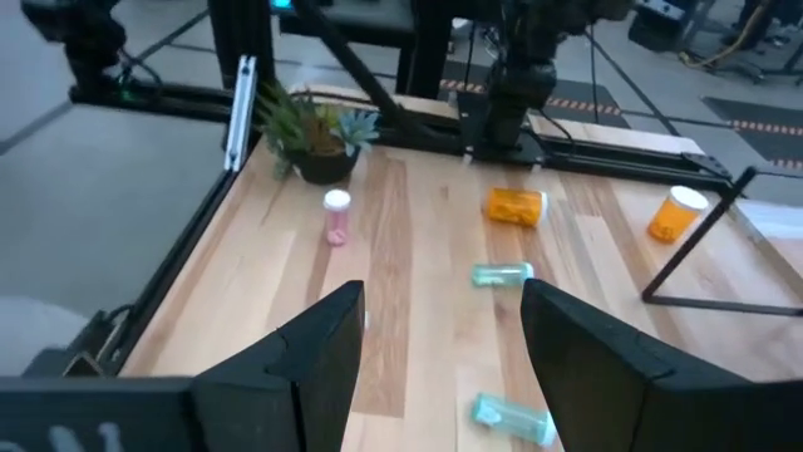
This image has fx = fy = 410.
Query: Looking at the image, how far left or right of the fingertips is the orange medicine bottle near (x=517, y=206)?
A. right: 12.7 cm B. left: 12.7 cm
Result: A. right: 12.7 cm
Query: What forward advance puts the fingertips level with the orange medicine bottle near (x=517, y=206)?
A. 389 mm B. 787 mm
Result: A. 389 mm
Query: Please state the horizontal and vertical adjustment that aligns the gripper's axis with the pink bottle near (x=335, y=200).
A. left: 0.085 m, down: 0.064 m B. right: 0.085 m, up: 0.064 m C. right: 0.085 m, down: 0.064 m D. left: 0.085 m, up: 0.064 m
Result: A. left: 0.085 m, down: 0.064 m
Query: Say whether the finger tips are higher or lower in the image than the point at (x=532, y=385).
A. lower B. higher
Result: B. higher
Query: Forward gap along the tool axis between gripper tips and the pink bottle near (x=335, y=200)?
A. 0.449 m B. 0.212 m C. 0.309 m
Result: C. 0.309 m
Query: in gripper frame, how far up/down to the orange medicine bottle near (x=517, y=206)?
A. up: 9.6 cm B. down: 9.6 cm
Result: B. down: 9.6 cm
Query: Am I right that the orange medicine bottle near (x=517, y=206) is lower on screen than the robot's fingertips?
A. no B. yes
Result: A. no
